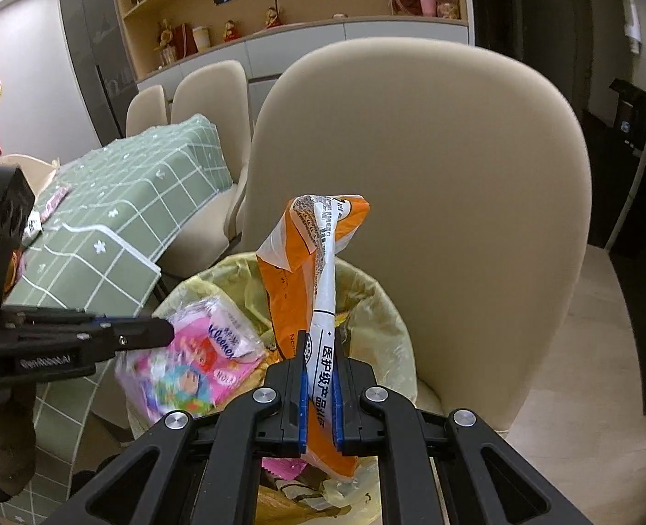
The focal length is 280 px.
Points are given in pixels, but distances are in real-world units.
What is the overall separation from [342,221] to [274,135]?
0.813 ft

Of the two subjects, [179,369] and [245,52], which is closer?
[179,369]

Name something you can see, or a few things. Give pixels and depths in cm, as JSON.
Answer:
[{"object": "yellow liner", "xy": [376, 309], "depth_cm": 19.9}, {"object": "orange-and-white wrapper", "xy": [316, 273], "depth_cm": 10.4}, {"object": "beige chair", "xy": [431, 181], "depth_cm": 23.3}, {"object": "pink tissue packet", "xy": [197, 360], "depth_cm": 16.5}, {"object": "green checked cloth", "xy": [132, 199], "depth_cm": 28.0}]

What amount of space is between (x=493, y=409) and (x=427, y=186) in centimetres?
26.3

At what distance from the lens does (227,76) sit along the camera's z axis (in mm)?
738

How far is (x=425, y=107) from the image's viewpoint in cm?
21.5

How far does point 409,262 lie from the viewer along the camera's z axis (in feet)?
0.880

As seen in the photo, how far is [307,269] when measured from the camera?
0.119 metres

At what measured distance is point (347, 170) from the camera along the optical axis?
27.9 centimetres

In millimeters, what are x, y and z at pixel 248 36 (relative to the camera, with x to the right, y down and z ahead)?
(-292, -916, 848)

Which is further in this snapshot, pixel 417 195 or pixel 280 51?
pixel 280 51

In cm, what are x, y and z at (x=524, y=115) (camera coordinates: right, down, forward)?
(16.5, -12.1, 16.5)

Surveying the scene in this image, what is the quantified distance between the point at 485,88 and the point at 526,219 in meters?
0.116

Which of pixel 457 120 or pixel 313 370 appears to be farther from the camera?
pixel 457 120

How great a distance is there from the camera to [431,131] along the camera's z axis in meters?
0.219

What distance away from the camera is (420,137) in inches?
8.89

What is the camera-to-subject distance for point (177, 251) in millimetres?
743
